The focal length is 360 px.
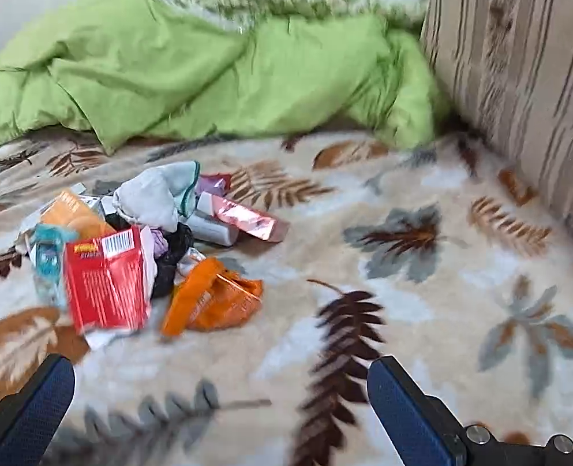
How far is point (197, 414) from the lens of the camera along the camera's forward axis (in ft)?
0.691

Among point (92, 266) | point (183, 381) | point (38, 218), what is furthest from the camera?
point (38, 218)

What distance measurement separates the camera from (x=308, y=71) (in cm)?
63.3

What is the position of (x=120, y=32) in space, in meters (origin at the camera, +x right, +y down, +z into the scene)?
(-0.293, -0.391, 0.541)

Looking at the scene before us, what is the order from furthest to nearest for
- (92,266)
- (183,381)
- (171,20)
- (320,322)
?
(171,20) > (320,322) > (92,266) > (183,381)

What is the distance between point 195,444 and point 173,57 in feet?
2.068

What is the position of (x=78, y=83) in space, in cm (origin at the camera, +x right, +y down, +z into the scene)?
(-36.5, -28.4, 52.6)

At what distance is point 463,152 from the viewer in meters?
0.651

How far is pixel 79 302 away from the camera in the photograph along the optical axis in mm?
239

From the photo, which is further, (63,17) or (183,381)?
(63,17)

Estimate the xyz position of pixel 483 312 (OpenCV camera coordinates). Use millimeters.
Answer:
(196, 72, 302)

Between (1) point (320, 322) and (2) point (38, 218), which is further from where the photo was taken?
(2) point (38, 218)

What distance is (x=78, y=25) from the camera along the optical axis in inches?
20.55

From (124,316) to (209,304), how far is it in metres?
0.069

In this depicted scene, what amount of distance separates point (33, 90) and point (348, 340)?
0.705m

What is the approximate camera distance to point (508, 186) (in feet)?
1.799

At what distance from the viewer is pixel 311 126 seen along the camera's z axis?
0.668 m

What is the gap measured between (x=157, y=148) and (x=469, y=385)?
582 mm

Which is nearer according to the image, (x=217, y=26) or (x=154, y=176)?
(x=154, y=176)

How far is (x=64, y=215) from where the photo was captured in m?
0.302

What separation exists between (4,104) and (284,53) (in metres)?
0.606

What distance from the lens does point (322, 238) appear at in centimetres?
38.9

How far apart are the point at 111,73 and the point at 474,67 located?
0.663m
